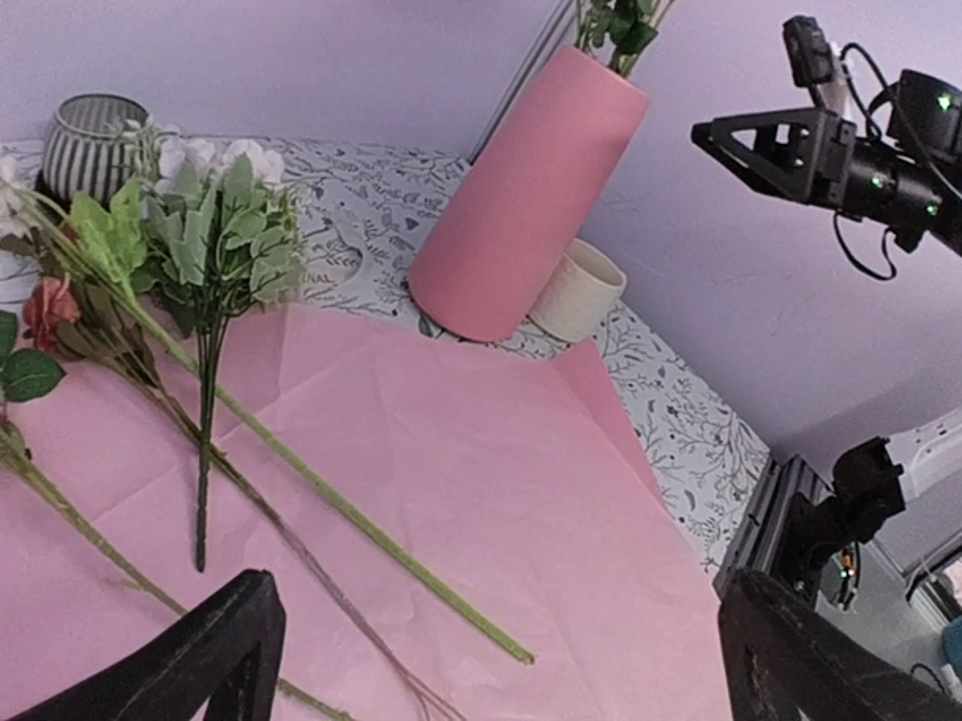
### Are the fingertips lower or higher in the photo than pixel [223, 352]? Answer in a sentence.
In the photo, the fingertips appear lower than pixel [223, 352].

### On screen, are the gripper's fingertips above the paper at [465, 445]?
No.

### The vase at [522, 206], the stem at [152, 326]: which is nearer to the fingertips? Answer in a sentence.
The stem, it's closer.

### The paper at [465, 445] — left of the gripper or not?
Yes.

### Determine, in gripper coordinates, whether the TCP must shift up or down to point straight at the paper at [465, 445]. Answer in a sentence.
The gripper should go down.

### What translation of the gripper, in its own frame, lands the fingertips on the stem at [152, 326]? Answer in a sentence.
The gripper should go 221 mm to the left, 34 mm down and 203 mm forward.

